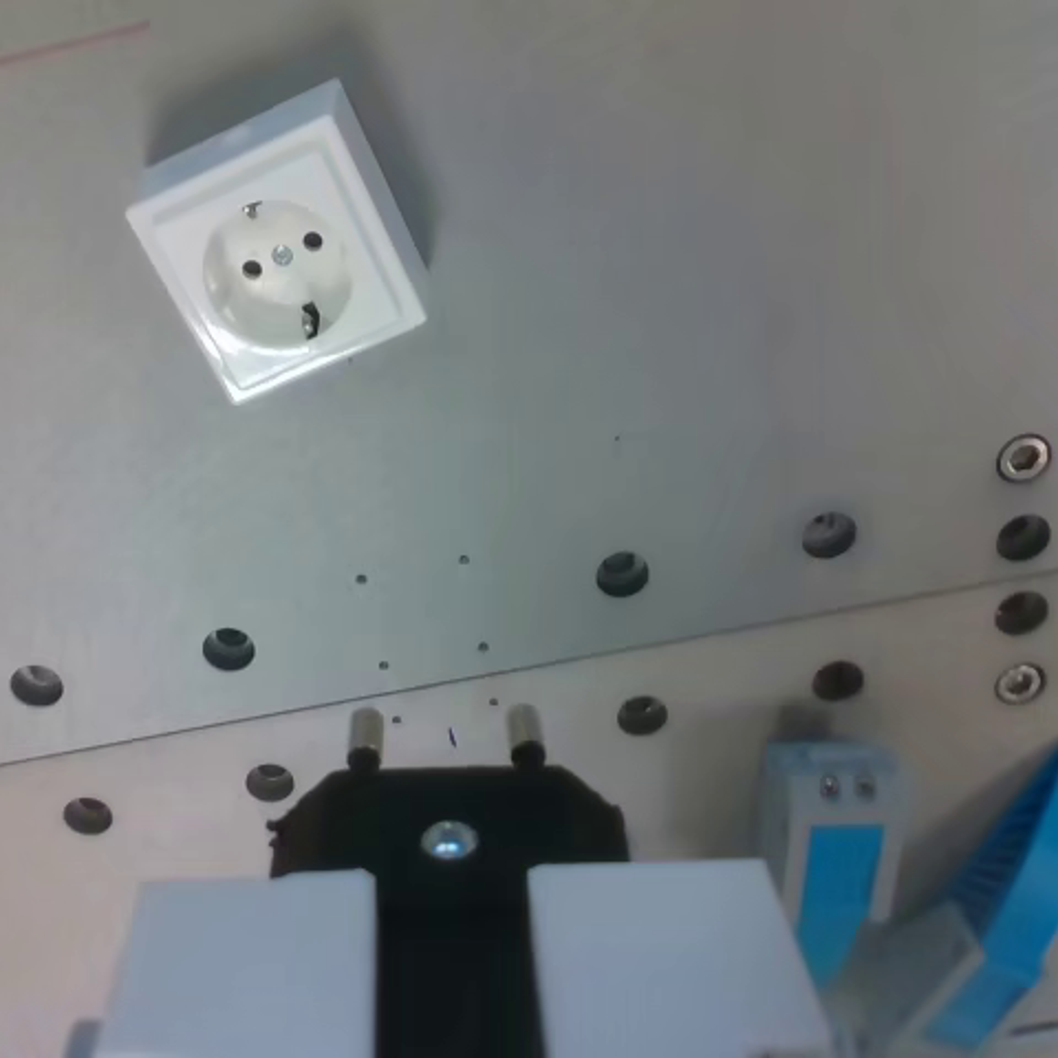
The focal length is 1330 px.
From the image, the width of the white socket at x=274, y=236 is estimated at 6.6 centimetres.
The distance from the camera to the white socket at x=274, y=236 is 36.5 centimetres.
